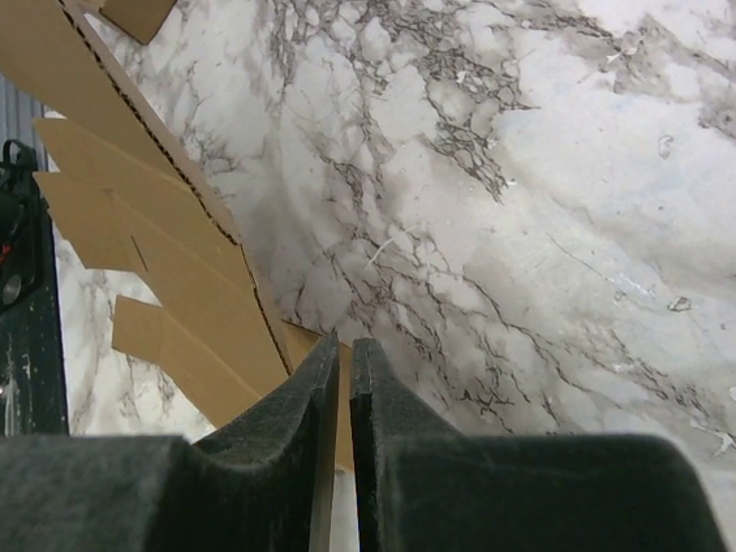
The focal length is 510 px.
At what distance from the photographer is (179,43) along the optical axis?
500 millimetres

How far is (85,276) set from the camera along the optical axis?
46.3 centimetres

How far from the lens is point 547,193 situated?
269mm

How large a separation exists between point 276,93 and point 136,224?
0.166m

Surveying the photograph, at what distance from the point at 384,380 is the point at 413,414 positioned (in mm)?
20

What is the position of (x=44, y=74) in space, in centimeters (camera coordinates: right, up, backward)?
(-14.5, 9.0, -23.0)

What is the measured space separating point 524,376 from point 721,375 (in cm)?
8.1

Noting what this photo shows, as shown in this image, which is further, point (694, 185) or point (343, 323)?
point (343, 323)

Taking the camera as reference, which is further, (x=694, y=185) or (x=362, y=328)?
(x=362, y=328)

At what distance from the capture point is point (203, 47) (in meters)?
0.475

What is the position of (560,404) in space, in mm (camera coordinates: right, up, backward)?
(89, -59, -236)

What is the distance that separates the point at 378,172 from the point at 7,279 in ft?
1.401

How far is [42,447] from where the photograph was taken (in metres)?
0.034

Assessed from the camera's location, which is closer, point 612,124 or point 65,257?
point 612,124

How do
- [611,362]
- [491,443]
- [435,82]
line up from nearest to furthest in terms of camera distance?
[491,443], [611,362], [435,82]

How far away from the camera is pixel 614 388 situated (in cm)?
22.7

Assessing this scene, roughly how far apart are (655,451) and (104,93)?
0.207 metres

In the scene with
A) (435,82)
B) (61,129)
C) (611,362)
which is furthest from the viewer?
(435,82)

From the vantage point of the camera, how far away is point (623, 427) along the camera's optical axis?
8.68 inches

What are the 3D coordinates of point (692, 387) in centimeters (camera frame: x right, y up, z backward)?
(13.6, -4.7, -21.2)

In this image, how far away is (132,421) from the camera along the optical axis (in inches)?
14.80

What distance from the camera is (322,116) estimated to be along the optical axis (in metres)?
0.369

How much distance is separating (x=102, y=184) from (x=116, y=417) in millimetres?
183
